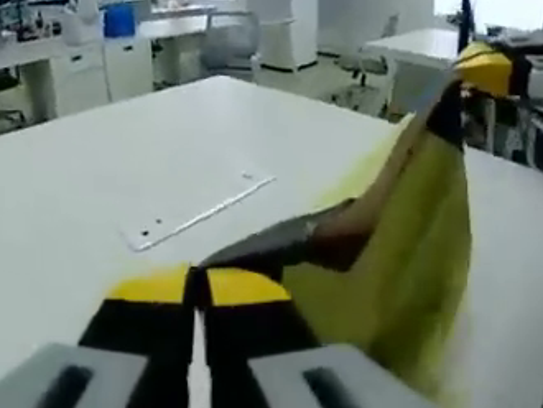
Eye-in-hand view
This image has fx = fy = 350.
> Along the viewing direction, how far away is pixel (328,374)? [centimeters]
The z-distance from the camera to pixel (328,374) is 6.9 centimeters.
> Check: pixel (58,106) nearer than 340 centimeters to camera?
yep
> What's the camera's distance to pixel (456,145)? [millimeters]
The distance between the lens and pixel (456,145) is 222 millimeters.
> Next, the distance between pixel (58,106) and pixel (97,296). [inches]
The distance from pixel (58,106) to pixel (97,296) is 82.6 inches.
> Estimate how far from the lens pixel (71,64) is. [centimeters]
The camera is separated from pixel (71,64) by 187.5 centimeters.
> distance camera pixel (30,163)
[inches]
Along the camera's viewing axis, pixel (30,163) is 24.3 inches out.
